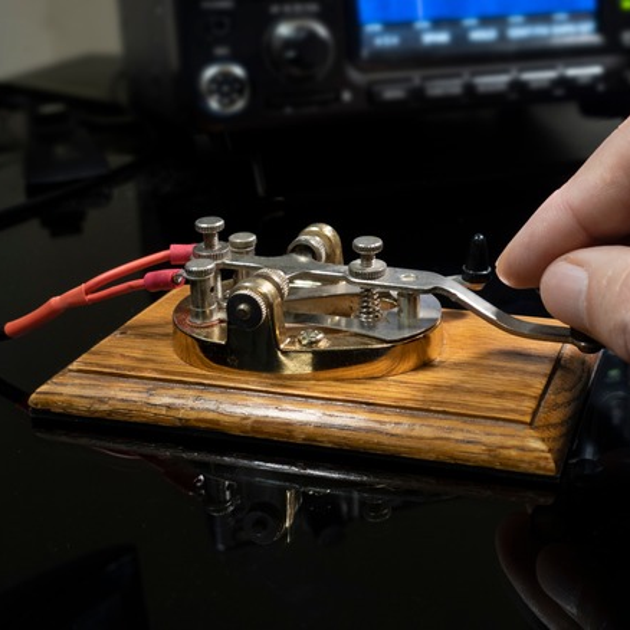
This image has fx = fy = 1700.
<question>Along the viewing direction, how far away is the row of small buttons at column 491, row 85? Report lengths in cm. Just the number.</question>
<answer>63.8</answer>
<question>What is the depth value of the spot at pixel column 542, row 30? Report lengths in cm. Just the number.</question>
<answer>64.4</answer>
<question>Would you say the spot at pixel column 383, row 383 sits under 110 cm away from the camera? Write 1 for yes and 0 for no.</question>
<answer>1</answer>
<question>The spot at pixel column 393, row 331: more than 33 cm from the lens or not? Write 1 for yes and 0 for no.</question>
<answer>1</answer>
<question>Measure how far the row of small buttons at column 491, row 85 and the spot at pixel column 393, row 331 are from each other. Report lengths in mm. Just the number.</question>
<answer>209</answer>
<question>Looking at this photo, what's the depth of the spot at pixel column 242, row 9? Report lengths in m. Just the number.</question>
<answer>0.591</answer>
